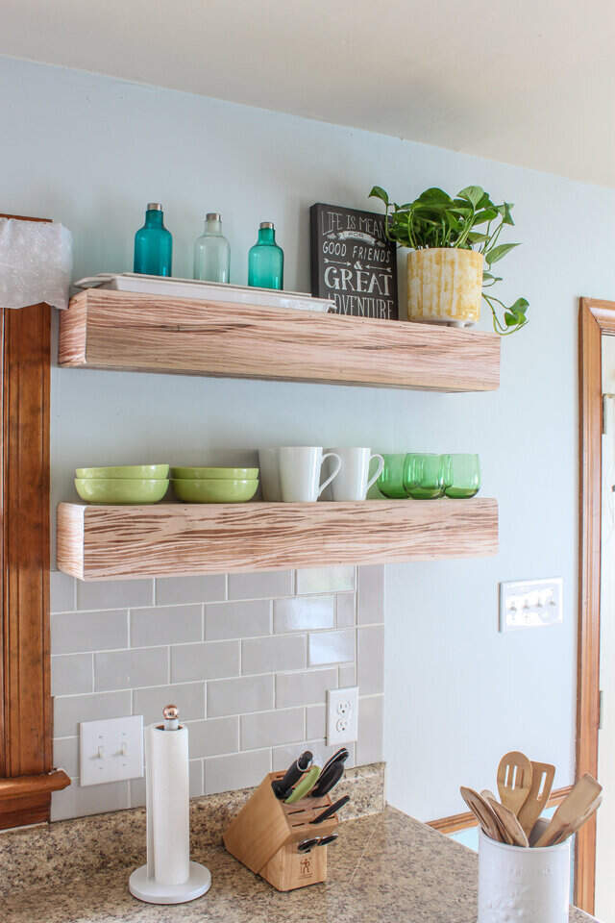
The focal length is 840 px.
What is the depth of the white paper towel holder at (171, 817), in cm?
142.8
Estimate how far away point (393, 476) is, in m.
1.725
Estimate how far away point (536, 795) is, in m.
1.332
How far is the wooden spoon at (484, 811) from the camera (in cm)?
125.5
